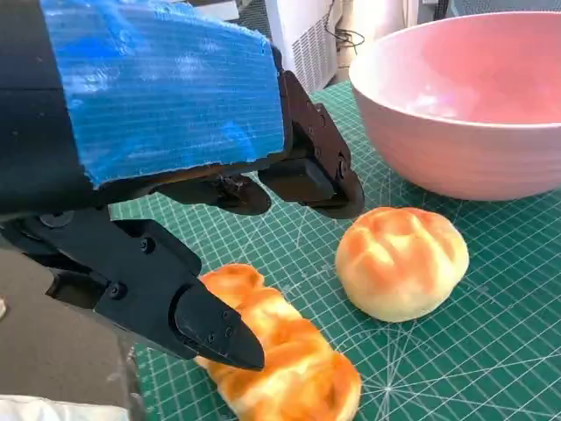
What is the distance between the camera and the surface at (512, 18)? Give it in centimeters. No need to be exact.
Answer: 29 centimetres
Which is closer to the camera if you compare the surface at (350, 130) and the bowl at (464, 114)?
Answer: the bowl at (464, 114)
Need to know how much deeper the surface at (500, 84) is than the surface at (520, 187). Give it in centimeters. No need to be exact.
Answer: 9 centimetres
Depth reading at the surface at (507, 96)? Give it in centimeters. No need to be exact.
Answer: 30 centimetres
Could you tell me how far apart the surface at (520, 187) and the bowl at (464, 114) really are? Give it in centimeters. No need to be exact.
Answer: 14 centimetres
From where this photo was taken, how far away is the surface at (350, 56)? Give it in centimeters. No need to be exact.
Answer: 252 centimetres
